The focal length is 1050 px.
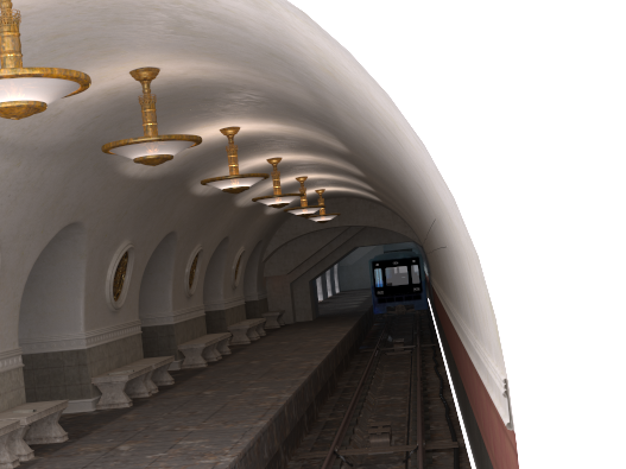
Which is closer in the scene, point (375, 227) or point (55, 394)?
point (55, 394)

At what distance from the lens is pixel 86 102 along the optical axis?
1110 centimetres

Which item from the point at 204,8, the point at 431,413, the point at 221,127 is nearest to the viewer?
the point at 204,8

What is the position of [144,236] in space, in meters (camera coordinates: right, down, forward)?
(-3.02, 0.04, 18.71)

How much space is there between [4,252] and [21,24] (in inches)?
201

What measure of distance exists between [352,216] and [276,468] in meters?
20.3

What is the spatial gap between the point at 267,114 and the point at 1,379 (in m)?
4.79

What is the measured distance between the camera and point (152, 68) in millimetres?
10354

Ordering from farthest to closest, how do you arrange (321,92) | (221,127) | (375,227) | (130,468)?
(375,227), (221,127), (130,468), (321,92)

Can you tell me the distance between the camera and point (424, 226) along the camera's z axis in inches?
606

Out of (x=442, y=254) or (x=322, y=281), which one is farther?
(x=322, y=281)

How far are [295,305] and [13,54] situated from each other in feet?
99.8

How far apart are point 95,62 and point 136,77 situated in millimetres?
721

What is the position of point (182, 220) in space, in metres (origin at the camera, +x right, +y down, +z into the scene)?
(-2.59, -0.28, 20.81)

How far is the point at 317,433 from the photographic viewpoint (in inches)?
720

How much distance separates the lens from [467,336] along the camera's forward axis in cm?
918

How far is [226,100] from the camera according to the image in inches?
500

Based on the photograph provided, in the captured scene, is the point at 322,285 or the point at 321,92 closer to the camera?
the point at 321,92

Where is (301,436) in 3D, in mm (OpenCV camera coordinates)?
(-200, 3387, 17598)

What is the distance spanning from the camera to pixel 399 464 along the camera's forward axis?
1552 cm

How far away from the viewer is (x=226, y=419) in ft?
45.1

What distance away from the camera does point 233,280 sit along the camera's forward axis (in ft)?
96.2

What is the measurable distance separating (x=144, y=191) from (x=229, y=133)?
7.63 ft
